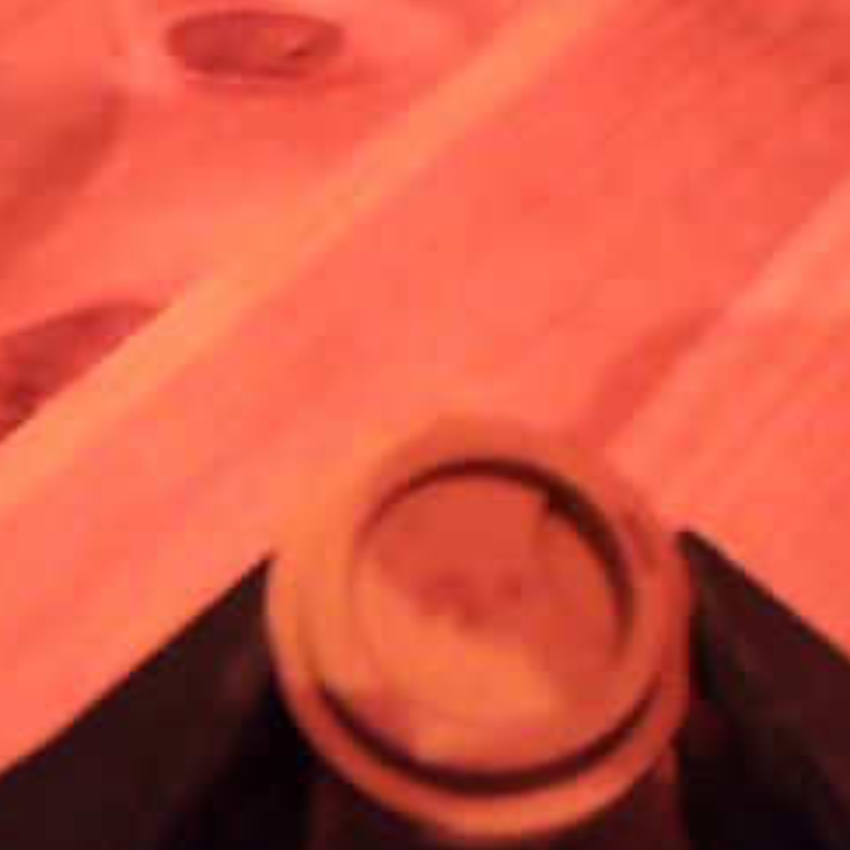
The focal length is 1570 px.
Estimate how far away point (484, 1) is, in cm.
20.4
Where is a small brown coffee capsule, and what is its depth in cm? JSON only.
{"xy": [473, 592], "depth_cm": 10.9}
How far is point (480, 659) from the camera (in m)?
0.11
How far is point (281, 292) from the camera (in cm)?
17.1
